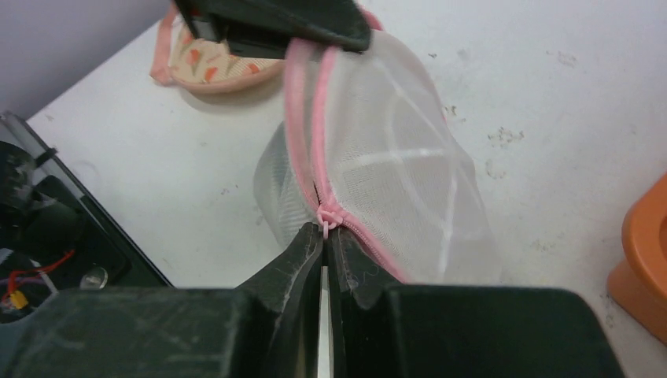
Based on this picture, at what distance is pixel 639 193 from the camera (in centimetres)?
32.5

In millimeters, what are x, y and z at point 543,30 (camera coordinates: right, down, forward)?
(279, -208, 444)

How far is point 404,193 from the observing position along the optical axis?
15.3 cm

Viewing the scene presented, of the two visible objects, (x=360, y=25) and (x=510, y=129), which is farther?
(x=510, y=129)

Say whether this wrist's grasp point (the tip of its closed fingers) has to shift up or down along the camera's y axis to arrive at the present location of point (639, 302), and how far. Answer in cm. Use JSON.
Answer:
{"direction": "down", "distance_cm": 6.4}

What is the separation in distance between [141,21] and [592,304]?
0.758 meters

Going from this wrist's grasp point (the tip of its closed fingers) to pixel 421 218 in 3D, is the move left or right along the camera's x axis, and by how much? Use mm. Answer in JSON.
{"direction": "right", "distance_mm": 43}

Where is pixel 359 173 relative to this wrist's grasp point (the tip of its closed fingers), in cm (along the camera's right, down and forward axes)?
(1.5, -2.5, 0.0)

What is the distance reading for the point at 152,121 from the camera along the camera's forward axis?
0.477 meters

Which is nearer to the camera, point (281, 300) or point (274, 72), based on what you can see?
point (281, 300)

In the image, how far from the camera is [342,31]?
16.6 cm

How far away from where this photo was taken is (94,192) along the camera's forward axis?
0.434 m

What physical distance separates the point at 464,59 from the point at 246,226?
345mm

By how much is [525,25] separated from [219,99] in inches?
16.89

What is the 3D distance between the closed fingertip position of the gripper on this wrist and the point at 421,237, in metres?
0.043

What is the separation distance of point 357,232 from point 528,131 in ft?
1.076

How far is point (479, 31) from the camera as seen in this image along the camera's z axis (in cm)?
46.1

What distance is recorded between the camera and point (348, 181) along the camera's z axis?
0.146m

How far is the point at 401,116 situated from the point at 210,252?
280mm

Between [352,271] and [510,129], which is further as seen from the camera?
[510,129]

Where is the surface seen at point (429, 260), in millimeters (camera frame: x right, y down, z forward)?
(43, 31, 148)

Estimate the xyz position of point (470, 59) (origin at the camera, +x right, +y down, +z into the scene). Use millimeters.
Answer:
(181, -167, 439)

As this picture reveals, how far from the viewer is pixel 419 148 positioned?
0.163 meters

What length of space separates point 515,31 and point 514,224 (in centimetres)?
28.0

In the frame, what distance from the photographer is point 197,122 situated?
46.2 centimetres

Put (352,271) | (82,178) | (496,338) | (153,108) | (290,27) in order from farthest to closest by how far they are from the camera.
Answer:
(153,108), (82,178), (290,27), (352,271), (496,338)

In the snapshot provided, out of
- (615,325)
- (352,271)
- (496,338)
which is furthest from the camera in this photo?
(615,325)
